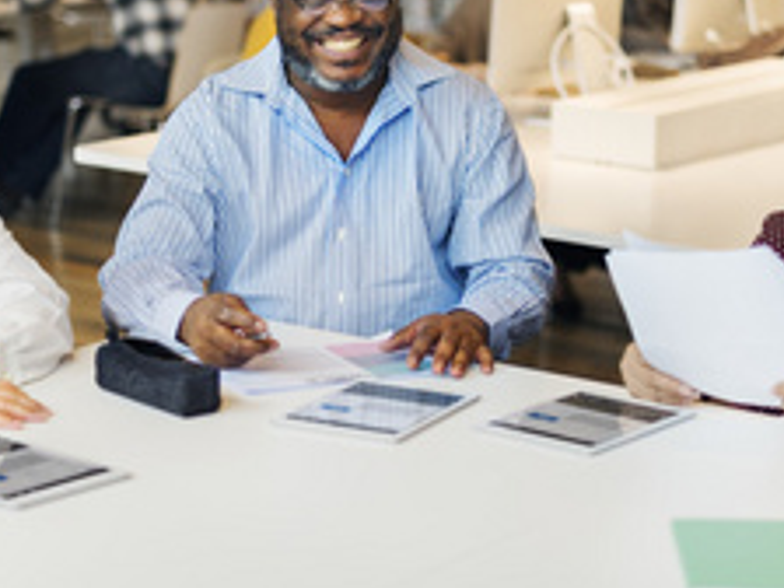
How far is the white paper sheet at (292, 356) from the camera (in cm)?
233.8
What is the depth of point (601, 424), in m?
2.13
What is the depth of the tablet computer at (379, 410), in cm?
215.2
